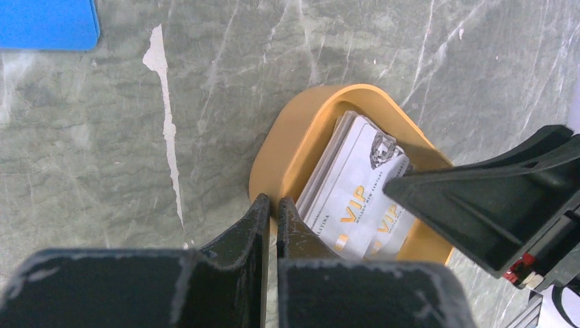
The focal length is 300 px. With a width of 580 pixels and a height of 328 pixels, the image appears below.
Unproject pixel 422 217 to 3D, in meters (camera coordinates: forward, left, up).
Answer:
(0.188, -0.085, -0.033)

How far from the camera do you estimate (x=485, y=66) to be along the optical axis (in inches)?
11.80

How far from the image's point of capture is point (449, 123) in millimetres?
285

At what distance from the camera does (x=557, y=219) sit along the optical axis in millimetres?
159

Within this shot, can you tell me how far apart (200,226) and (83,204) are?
58mm

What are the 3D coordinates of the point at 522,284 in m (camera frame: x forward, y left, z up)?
(0.170, -0.136, -0.069)

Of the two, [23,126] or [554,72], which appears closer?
[23,126]

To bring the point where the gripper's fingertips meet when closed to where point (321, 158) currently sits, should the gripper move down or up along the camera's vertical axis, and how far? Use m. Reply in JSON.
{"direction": "up", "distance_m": 0.022}

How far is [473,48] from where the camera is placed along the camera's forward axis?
0.282 metres

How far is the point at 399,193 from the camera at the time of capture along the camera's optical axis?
7.59 inches

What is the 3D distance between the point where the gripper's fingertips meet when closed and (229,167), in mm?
39

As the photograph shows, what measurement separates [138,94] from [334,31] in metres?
0.125

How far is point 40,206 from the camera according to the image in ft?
0.416

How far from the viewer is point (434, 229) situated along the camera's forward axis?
18.7 centimetres

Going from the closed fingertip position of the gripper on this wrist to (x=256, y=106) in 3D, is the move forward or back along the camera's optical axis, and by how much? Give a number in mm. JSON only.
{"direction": "forward", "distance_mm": 23}

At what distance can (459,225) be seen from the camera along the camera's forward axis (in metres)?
0.183

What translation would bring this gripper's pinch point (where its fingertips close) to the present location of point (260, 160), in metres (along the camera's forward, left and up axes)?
(0.017, 0.010, 0.020)

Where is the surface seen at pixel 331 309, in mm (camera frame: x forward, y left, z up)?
(30, -4, -15)

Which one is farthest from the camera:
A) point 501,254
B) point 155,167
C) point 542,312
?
point 542,312

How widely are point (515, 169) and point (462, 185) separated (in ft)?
0.091

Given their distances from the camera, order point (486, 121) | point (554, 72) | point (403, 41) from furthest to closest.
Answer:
point (554, 72) > point (486, 121) > point (403, 41)

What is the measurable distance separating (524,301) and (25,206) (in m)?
0.716

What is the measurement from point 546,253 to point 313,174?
5.56 inches

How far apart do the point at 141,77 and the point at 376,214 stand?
162mm

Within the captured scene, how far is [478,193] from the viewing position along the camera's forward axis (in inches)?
6.95

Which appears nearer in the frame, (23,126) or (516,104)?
(23,126)
